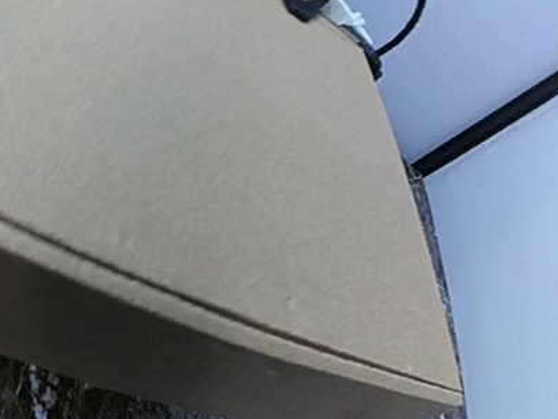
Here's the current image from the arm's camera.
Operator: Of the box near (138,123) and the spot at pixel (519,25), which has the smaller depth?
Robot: the box near (138,123)
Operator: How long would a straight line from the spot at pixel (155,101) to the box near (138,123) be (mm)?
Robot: approximately 13 mm
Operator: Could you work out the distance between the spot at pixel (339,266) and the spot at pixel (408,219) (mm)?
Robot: approximately 72 mm
